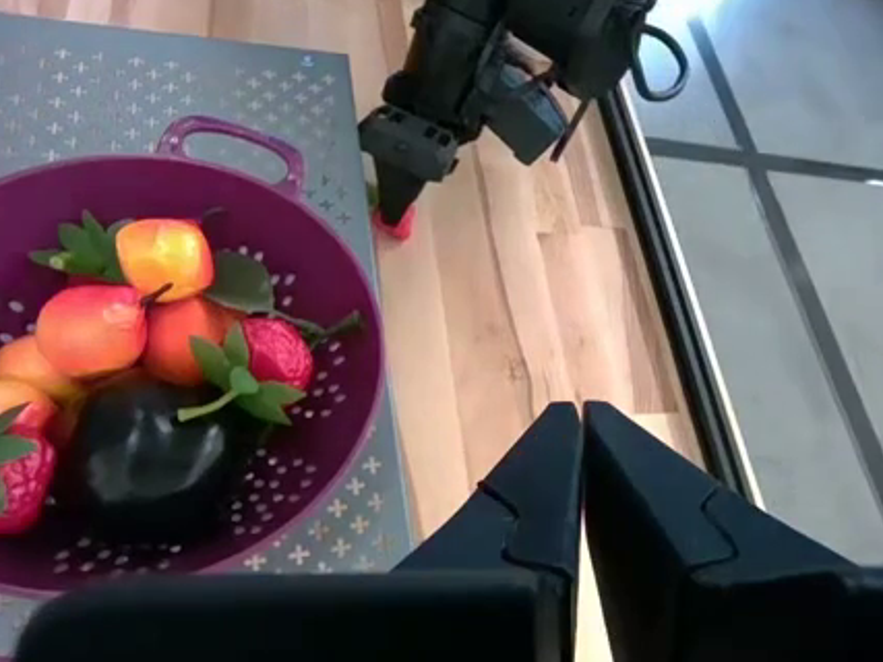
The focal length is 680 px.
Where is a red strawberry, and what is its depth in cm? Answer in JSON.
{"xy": [278, 348], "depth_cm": 21.6}
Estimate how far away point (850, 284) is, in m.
2.07
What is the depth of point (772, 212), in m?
2.12
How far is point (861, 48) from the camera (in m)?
2.86
